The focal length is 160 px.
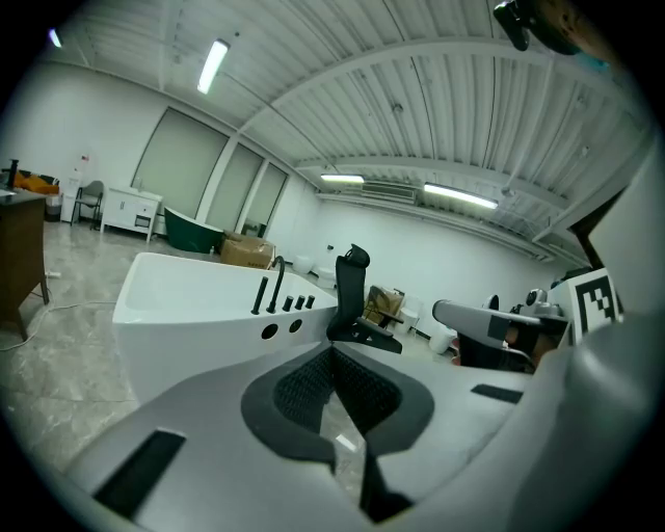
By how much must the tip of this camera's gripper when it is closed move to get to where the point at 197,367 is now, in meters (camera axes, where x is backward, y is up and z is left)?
(-0.405, -0.413, 0.621)

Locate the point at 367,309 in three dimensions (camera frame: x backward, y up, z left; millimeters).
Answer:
(-2640, -751, -619)

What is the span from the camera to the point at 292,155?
3.589 meters

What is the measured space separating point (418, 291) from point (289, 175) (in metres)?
4.567

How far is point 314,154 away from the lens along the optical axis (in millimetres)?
3247

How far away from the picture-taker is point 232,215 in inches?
135.15

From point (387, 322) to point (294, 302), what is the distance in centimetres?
94.6

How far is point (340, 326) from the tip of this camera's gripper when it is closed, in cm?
112.6

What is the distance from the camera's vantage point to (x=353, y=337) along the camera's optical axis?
1150 millimetres

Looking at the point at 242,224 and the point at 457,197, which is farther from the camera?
the point at 242,224

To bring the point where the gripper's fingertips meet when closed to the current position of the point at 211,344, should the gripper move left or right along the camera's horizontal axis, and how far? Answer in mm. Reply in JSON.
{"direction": "left", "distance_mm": 533}

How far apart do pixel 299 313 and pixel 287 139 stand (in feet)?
12.423

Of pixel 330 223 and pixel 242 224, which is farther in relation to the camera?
pixel 330 223

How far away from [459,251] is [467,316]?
3889mm

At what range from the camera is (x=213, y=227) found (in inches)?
117.18

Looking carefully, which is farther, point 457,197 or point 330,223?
point 330,223

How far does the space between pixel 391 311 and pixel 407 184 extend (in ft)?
8.407

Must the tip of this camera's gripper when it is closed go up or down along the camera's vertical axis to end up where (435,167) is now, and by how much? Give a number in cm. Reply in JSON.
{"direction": "up", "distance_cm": 157.8}

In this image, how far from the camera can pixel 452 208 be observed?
2.991m

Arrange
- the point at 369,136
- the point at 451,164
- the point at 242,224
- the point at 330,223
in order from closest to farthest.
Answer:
the point at 451,164
the point at 369,136
the point at 242,224
the point at 330,223

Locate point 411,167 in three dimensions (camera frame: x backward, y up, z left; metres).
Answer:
(-2.192, 1.631, -1.331)

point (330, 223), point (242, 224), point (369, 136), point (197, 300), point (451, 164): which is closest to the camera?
point (197, 300)

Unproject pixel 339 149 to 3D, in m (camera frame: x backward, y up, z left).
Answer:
(-2.758, 2.377, -0.155)

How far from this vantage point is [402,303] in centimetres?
321.7

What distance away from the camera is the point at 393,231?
12.374ft

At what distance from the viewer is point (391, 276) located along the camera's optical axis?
3.672 m

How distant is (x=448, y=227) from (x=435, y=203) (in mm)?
632
